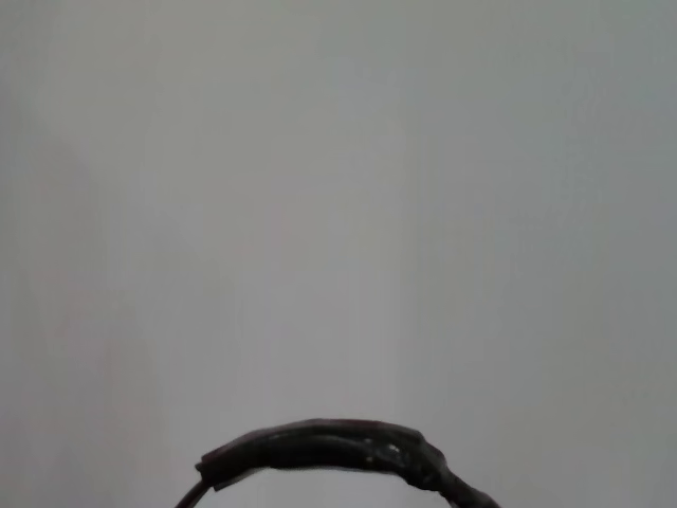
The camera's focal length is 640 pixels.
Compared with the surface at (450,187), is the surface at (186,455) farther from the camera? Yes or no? yes
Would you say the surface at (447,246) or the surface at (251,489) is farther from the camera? the surface at (251,489)
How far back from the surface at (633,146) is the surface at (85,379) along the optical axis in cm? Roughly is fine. 41 centimetres
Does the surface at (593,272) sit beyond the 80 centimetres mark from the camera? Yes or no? no
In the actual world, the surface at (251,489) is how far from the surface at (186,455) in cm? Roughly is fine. 10 centimetres
